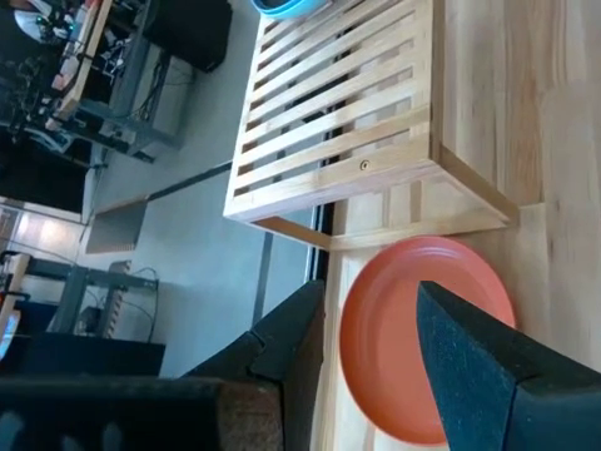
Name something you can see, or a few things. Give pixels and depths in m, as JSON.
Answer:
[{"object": "orange-red plate", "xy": [437, 262], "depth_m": 0.411}]

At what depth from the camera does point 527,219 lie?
0.365 meters

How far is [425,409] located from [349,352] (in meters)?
0.103

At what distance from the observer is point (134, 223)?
12.509 feet

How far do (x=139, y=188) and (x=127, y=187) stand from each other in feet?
1.144

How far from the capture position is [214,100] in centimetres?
334.4

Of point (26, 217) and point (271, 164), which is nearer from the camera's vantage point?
point (271, 164)

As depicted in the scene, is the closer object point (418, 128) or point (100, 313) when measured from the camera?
point (418, 128)

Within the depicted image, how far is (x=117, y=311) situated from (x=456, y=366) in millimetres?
3571

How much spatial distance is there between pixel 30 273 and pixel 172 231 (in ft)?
3.198

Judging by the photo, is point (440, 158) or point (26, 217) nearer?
point (440, 158)

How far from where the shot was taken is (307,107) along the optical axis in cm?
38.7

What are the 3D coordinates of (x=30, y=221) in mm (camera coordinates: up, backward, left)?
(42, -4343, 2718)

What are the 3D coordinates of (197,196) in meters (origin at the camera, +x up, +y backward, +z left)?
(0.212, -3.024, 0.740)

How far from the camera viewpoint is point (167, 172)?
11.747ft

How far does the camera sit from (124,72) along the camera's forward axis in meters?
3.530

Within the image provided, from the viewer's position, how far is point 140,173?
162.41 inches

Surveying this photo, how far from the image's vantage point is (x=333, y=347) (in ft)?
1.646
